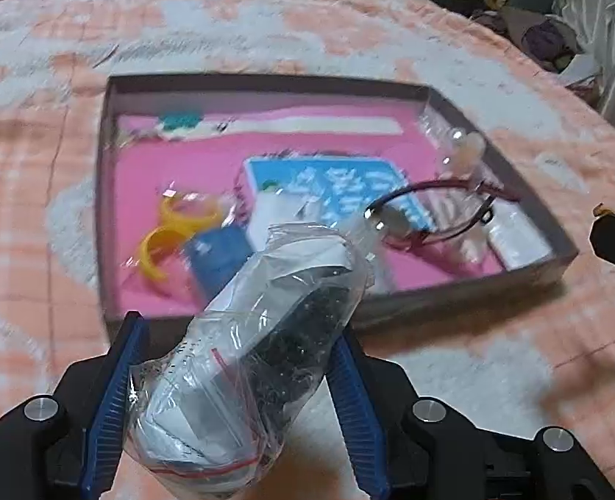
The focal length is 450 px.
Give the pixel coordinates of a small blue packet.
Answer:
(222, 261)

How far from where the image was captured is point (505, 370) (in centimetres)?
25.7

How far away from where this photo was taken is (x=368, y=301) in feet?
0.699

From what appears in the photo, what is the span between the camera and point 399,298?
221mm

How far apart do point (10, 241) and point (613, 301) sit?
439 millimetres

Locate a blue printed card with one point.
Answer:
[329, 184]

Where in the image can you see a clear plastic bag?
[255, 356]

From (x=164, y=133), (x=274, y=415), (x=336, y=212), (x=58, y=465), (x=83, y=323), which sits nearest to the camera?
(x=58, y=465)

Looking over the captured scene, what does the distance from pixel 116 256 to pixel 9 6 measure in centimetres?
55.5

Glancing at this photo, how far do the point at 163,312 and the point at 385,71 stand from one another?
419 mm

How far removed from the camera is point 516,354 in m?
0.266

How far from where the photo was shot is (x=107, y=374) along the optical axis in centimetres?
8.5

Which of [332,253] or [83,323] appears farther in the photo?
[83,323]

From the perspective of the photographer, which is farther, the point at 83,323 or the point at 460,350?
the point at 460,350

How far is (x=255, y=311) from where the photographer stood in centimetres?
10.3

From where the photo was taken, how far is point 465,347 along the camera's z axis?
0.262 metres

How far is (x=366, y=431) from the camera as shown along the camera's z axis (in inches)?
3.16

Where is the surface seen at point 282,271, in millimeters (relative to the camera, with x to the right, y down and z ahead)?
(-6, 5, 108)

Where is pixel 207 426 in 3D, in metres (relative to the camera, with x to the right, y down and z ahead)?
(-0.020, 0.038, 0.089)

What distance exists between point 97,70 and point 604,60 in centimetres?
189.3

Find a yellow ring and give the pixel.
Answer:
(171, 235)
